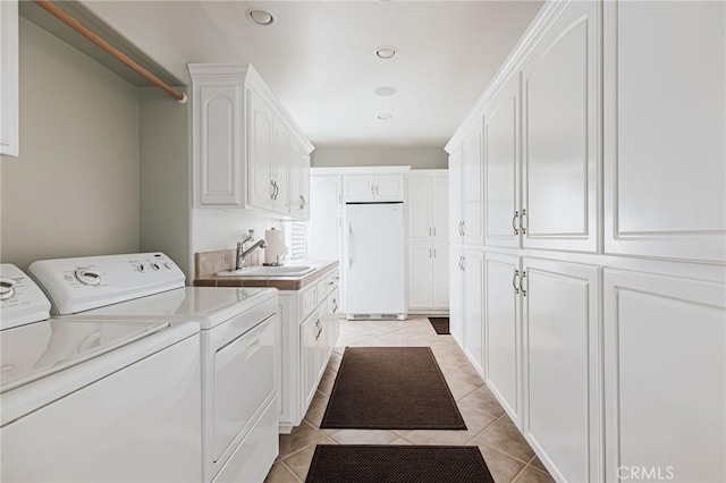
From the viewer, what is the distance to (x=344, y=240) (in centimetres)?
529

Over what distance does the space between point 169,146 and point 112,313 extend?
117cm

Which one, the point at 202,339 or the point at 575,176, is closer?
the point at 202,339

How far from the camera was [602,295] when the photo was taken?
1.23 metres

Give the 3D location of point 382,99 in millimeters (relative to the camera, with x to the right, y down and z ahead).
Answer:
(210, -1509, 3848)

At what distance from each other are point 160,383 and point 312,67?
9.34ft

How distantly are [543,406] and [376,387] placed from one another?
1.44m

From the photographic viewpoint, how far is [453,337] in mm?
4004

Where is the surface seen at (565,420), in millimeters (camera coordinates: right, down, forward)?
(826, 728, 1480)

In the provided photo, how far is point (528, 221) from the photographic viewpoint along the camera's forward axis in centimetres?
182

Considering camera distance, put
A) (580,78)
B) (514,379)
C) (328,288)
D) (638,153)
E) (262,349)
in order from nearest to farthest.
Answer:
(638,153) → (580,78) → (262,349) → (514,379) → (328,288)

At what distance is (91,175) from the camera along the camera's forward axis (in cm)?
168

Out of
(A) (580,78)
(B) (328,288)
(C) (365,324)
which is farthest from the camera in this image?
(C) (365,324)

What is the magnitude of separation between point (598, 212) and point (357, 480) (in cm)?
159

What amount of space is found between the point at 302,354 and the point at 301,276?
0.48 meters

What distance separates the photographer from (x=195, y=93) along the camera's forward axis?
211 cm

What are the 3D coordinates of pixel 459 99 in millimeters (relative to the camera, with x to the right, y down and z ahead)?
(1033, -1517, 3869)

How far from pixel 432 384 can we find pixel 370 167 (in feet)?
11.4

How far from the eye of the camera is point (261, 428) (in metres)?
1.61

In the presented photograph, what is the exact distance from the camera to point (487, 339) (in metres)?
2.54

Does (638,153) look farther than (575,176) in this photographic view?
No

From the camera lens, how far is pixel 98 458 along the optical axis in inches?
28.8
